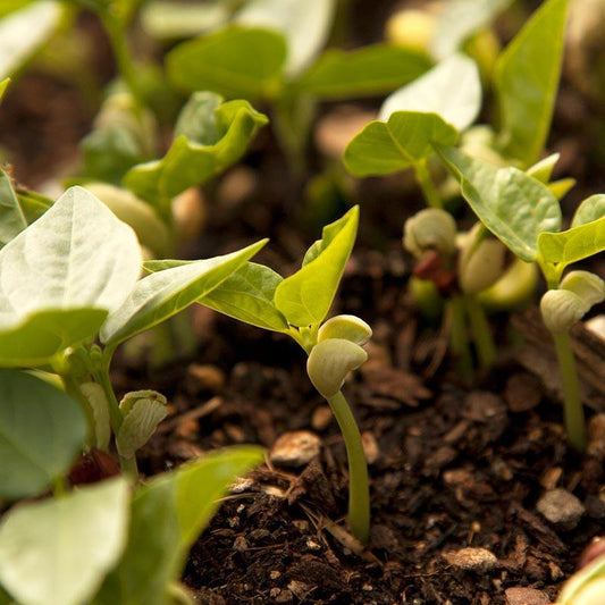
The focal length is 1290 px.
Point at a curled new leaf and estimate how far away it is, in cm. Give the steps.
Position in the image: (318, 274)
Opposite edges: (290, 322), (358, 207)
Apparent span = sqrt((358 - 290)**2 + (322 - 207)**2) = 134 px
Actual span ~ 2.3 cm
Depth = focal length * actual span / apparent span = 1290 * 2.3 / 134 = 22.1 cm
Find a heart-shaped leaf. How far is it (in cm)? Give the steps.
Position in the image: (171, 524)
Opposite edges: (111, 604), (234, 447)
Apparent span = sqrt((234 - 111)**2 + (604 - 447)**2) = 199 px
Actual span ~ 3.1 cm
Depth = focal length * actual span / apparent span = 1290 * 3.1 / 199 = 20.1 cm
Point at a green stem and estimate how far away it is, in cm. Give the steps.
Position in the image: (354, 468)
Opposite edges: (339, 391), (366, 542)
Apparent span = sqrt((366 - 339)**2 + (542 - 391)**2) = 153 px
Actual span ~ 2.9 cm
Depth = focal length * actual span / apparent span = 1290 * 2.9 / 153 = 24.5 cm
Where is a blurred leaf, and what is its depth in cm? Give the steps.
Position in the image: (196, 148)
Opposite edges: (139, 196), (250, 104)
Apparent span = sqrt((250 - 139)**2 + (196 - 104)**2) = 144 px
Actual span ~ 3.1 cm
Depth = focal length * actual span / apparent span = 1290 * 3.1 / 144 = 27.8 cm
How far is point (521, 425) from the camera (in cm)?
28.0
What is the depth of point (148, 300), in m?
0.224
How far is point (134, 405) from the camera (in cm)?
23.2
